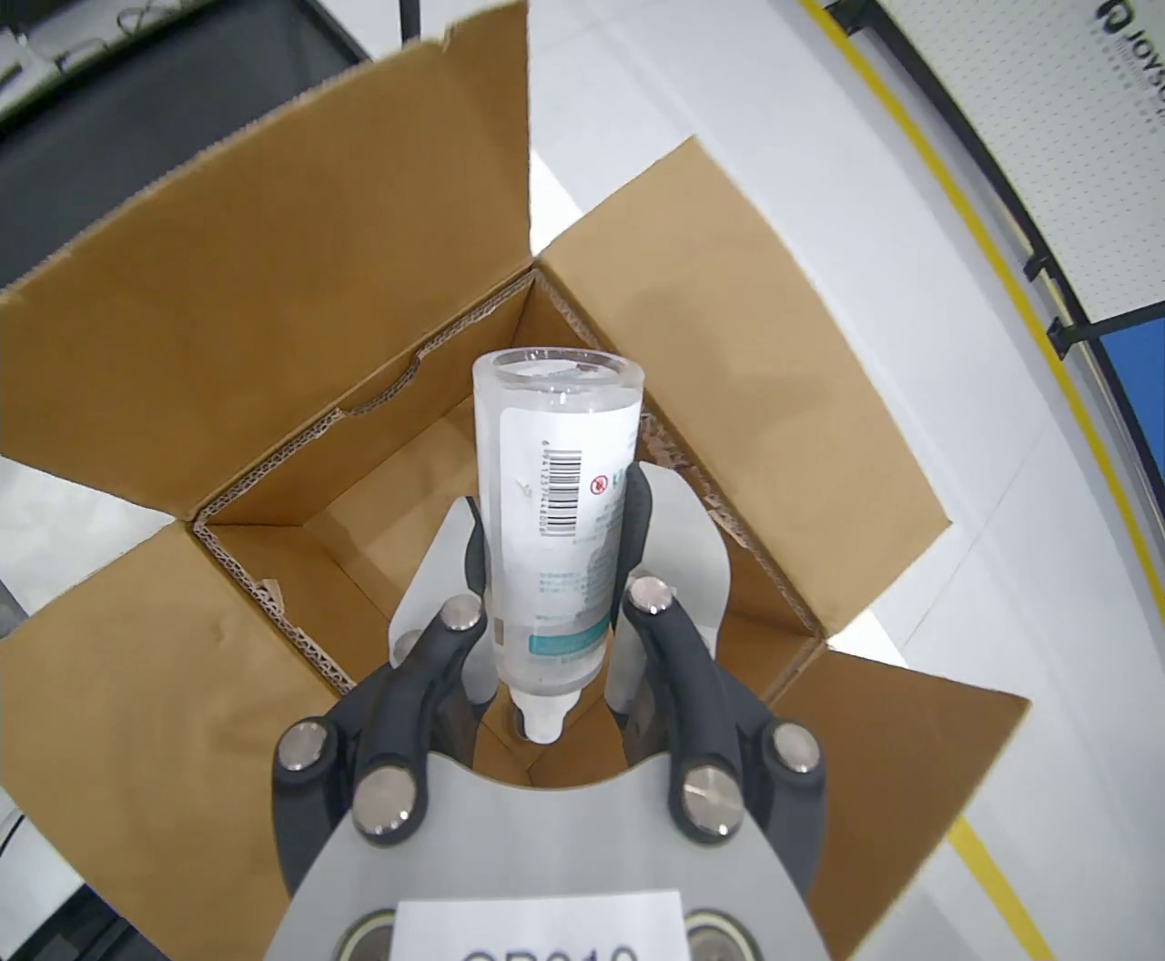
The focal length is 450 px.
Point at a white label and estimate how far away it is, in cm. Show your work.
Pixel: (641, 925)
Endpoints: (394, 925), (683, 925)
Apparent span = 683 - 394 = 289 px
Physical span ≈ 3.4 cm
Depth = focal length · physical span / apparent span = 450 · 3.4 / 289 = 5.3 cm
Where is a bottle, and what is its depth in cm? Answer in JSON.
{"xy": [556, 415], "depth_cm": 9.6}
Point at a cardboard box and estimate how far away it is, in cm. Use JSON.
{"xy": [248, 355], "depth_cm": 17.1}
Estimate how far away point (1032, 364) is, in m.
1.548
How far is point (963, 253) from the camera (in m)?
1.501
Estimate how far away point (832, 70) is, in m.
1.425
